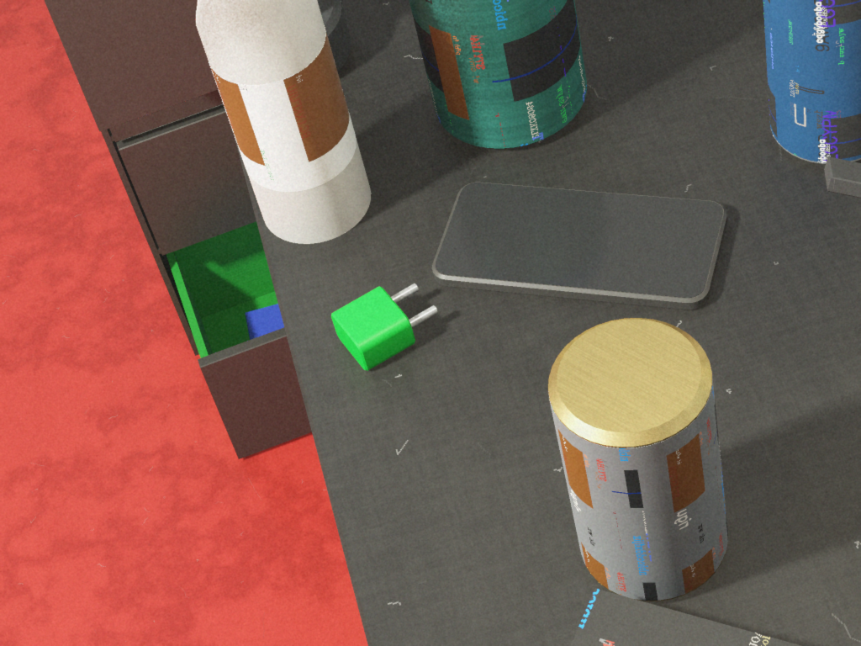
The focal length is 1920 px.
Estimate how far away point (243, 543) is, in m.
1.896
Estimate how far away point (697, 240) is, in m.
0.962
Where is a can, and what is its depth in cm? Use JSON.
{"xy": [641, 457], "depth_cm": 75.6}
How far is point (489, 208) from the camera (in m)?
1.001
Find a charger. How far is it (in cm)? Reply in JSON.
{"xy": [377, 325], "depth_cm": 94.5}
